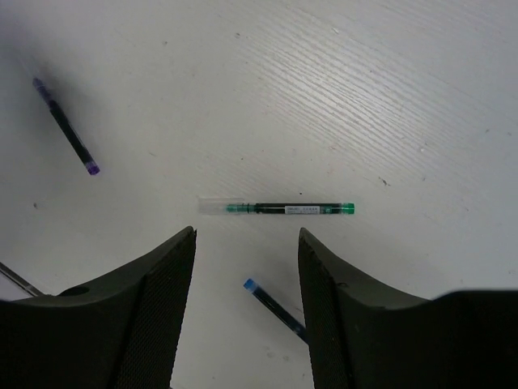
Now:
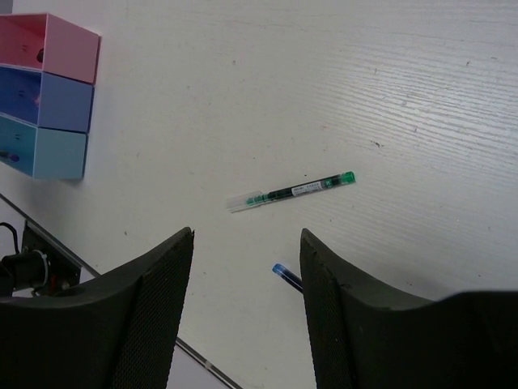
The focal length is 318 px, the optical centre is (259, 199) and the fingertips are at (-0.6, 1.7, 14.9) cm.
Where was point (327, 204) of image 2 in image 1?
[317, 228]
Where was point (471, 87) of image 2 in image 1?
[484, 154]
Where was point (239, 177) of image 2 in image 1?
[220, 177]
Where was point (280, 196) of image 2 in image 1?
[268, 211]
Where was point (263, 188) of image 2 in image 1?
[248, 196]
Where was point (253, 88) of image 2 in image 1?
[257, 77]
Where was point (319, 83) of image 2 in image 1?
[338, 98]
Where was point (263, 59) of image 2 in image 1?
[277, 46]
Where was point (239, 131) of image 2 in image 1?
[229, 122]
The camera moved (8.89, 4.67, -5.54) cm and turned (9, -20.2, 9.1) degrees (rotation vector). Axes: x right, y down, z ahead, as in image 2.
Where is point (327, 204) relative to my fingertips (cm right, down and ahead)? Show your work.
In image 1: (317, 228)
Lens distortion: small
Corrected for the turn = (317, 228) rotated by (-9, 20.2, -9.1) degrees = (459, 267)
Parallax in x = 459 - 327 = 132 px
Pixels from centre = 459 - 259 = 200 px
Depth = (focal length * move right - pixels from centre * move ahead) / parallax = (318 * 8.89 - 200 * (-5.54)) / 132 = (2827.02 - (-1108)) / 132 = 3935.02 / 132 = 29.8 cm
Right of the camera = (x - centre x) * depth / focal length = (327 - 259) * 29.8 / 318 = 6.4 cm
Down from the camera = (y - centre y) * depth / focal length = (204 - 199) * 29.8 / 318 = 0.5 cm
Offset = (right, down, depth) - fingertips = (6.4, 0.5, 29.8) - (-0.6, 1.7, 14.9) = (7.0, -1.2, 14.9) cm
If I closed now, would that point be between the fingertips? no
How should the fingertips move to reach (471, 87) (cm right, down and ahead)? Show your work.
In image 1: (484, 154)
Lens distortion: small
Corrected for the turn = (484, 154) rotated by (-9, 20.2, -9.1) degrees = (698, 136)
Parallax in x = 698 - 471 = 227 px
Pixels from centre = 698 - 259 = 439 px
Depth = (focal length * move right - pixels from centre * move ahead) / parallax = (318 * 8.89 - 439 * (-5.54)) / 227 = (2827.02 - (-2432.06)) / 227 = 5259.08 / 227 = 23.2 cm
Right of the camera ≈ 15.7 cm
Down from the camera ≈ -8.3 cm
Offset = (right, down, depth) - fingertips = (15.7, -8.3, 23.2) - (-0.6, 1.7, 14.9) = (16.3, -10.0, 8.3) cm
If I closed now, would that point be between the fingertips? no
